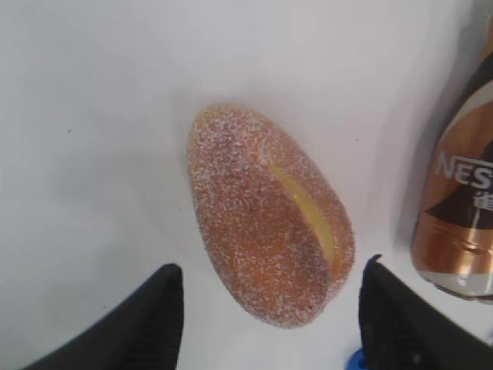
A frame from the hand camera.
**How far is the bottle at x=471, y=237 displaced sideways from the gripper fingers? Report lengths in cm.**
Estimate: 9.3 cm right.

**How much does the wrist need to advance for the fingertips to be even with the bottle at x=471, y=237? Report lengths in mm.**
Around 68 mm to go.

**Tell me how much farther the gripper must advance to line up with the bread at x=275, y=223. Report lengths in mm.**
Estimated 39 mm.

